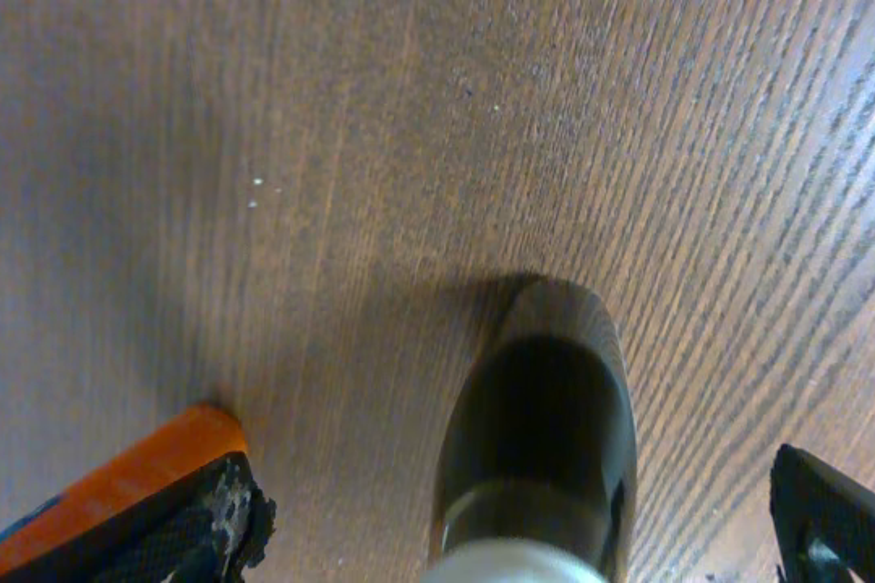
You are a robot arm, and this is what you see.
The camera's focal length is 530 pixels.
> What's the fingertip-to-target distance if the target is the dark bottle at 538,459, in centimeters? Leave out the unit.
2.5
